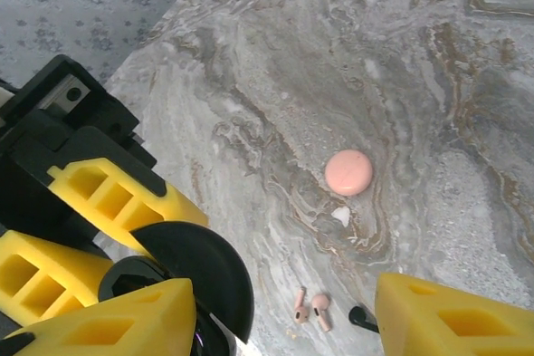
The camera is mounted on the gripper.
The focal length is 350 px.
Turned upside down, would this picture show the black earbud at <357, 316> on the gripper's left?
Yes

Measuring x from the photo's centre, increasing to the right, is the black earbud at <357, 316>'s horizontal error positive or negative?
Positive

